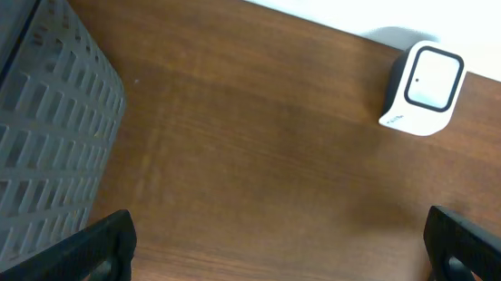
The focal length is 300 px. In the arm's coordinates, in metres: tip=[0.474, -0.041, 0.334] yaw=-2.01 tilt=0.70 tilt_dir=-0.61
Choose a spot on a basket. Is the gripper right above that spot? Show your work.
Basket: at (58, 101)
Spot straight below the gripper: (246, 197)
Offset right in the image ≈ -0.170 m
Offset up in the image ≈ 0.082 m
Image right, in the arm's axes = (cos(yaw), sin(yaw)) = (cos(-2.01), sin(-2.01)) = (-0.425, -0.905)
Image up, in the arm's axes = (-sin(yaw), cos(yaw)) = (0.905, -0.425)
Move = offset right × image right + offset up × image up = -0.170 × (-0.425, -0.905) + 0.082 × (0.905, -0.425) = (0.146, 0.119) m
Goal = tip + move = (0.474, -0.041) + (0.146, 0.119) = (0.620, 0.078) m
Distance to move = √(0.146² + 0.119²) = 0.188 m
Lined up (within 0.02 m)? 0.188 ≥ 0.02, so no
